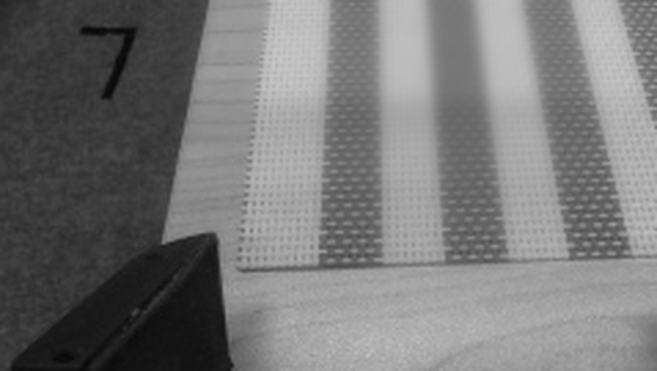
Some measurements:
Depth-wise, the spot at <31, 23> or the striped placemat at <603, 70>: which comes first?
striped placemat at <603, 70>

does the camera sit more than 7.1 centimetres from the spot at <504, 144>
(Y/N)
Y.

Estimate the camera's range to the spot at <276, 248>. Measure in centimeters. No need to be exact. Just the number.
11

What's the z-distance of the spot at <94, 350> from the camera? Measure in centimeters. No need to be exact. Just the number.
6

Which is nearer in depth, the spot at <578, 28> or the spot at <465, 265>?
spot at <465, 265>

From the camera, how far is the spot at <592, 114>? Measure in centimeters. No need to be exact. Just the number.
12

